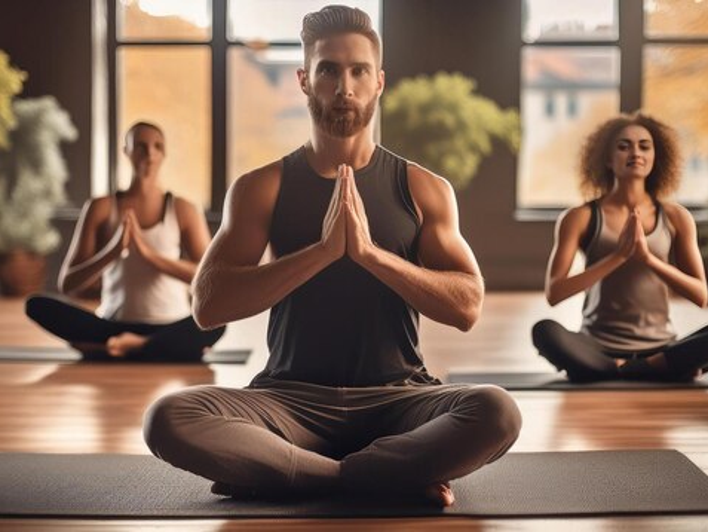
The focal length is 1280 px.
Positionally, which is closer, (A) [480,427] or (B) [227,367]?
(A) [480,427]

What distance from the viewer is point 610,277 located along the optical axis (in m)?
4.48

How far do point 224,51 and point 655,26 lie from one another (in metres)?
2.97

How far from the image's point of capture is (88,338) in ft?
16.7

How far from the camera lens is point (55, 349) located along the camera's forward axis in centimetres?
558

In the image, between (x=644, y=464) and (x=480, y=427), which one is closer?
(x=480, y=427)

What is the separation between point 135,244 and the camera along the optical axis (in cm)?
487

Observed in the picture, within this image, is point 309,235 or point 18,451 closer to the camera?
point 309,235

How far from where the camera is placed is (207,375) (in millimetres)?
4819

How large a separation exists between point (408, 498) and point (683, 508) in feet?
1.87

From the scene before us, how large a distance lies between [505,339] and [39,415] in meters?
2.69

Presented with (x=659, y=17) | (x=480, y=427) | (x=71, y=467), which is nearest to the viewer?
(x=480, y=427)

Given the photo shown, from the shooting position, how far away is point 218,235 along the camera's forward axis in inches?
112

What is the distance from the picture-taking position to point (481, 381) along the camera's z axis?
4651 millimetres

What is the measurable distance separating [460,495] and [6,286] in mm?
6071

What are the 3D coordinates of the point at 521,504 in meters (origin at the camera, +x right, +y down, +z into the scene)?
(0.35, 0.50, 2.70)

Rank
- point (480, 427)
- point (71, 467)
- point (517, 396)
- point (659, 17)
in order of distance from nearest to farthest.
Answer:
point (480, 427), point (71, 467), point (517, 396), point (659, 17)

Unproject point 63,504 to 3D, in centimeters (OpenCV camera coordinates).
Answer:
(-61, 50, 269)

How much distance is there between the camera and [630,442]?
3.45 metres

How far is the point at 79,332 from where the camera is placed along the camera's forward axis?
5.09 m

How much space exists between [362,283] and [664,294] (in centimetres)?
201

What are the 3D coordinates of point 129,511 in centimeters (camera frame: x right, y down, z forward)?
(-46, 50, 263)

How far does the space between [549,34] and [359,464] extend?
6.70m
